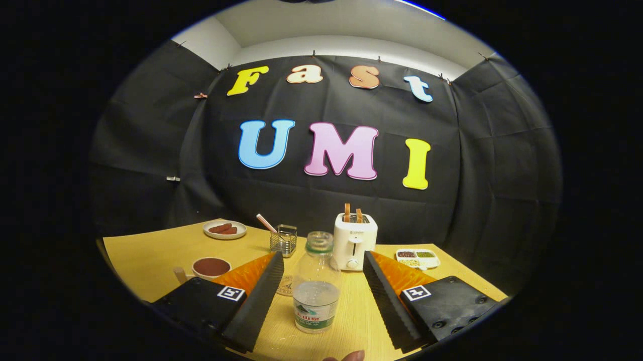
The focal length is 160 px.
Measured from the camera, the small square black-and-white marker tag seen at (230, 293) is 2.3 in away.
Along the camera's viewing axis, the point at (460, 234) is 26.6 in out.
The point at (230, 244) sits 19.4 in from the camera.
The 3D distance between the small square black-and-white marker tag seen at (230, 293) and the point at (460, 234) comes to 42.1 in.
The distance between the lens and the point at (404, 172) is 29.5 in.
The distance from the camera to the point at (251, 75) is 33.1 in.
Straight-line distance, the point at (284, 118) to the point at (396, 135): 23.6 in.
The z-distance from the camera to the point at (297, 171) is 30.3 in.
